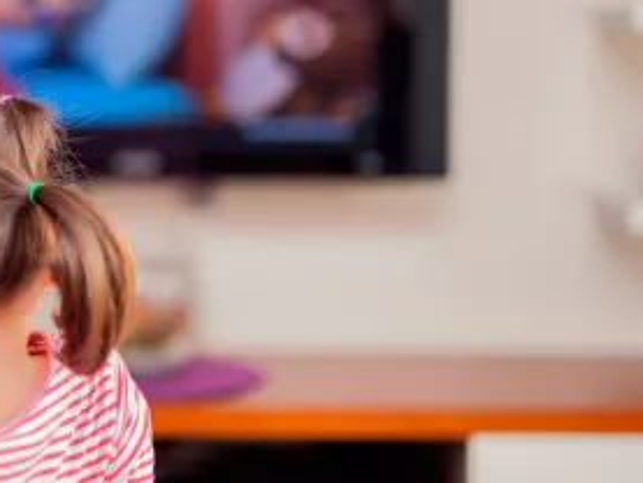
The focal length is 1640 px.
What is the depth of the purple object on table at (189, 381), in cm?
299.2
